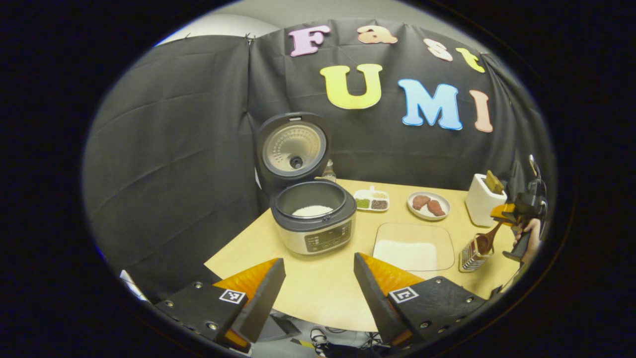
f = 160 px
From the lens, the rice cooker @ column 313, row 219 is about 368 mm away.
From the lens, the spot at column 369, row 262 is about 121 mm away.
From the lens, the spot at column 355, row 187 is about 843 mm away.
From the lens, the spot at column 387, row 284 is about 80 mm away.
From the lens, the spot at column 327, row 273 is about 376 mm away.
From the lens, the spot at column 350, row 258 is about 419 mm away.
